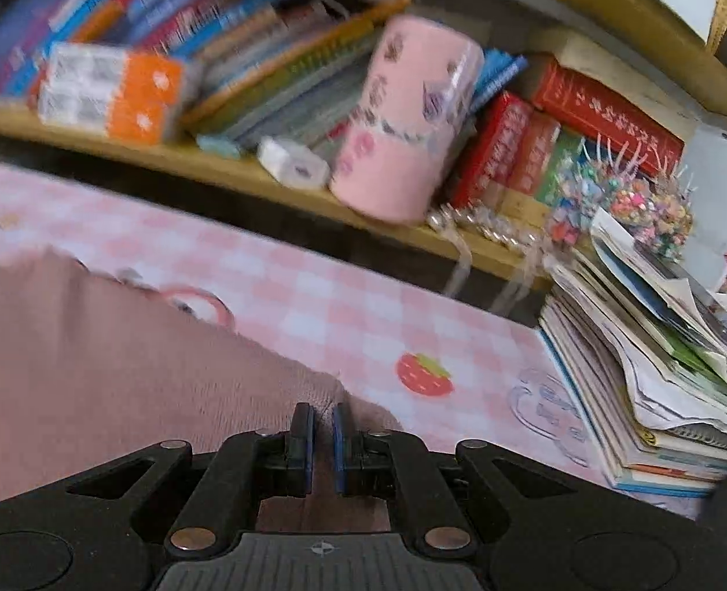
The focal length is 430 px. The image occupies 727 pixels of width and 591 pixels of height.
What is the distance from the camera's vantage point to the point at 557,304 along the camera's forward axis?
1.146 feet

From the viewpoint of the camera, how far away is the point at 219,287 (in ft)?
0.85

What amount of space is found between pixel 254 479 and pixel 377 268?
12.76 inches

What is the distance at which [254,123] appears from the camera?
37.7 cm

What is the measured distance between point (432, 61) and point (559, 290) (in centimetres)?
21.8

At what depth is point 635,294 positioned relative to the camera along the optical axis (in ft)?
0.81

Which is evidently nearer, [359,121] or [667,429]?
[667,429]

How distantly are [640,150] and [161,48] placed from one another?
1.647 feet

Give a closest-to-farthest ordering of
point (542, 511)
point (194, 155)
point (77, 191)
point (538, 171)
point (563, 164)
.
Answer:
1. point (542, 511)
2. point (77, 191)
3. point (194, 155)
4. point (563, 164)
5. point (538, 171)

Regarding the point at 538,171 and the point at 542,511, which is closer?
the point at 542,511

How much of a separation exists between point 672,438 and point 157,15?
21.28 inches

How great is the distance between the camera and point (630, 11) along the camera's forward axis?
0.27 meters

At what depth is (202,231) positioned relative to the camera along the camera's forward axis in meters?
0.32

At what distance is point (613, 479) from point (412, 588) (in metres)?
0.24

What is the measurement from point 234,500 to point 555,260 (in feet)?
1.18

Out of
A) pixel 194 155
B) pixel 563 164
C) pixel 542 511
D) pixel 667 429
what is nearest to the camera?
pixel 542 511

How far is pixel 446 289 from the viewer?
15.01 inches

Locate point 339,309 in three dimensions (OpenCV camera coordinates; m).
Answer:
(-0.016, 0.009, 0.288)

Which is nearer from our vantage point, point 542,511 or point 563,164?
point 542,511

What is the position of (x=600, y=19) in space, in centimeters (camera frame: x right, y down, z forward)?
(24.9, -27.8, 32.4)

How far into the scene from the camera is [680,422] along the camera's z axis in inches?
7.18

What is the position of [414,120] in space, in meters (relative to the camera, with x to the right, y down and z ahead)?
(0.040, -0.132, 0.307)

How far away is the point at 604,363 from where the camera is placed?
263 millimetres
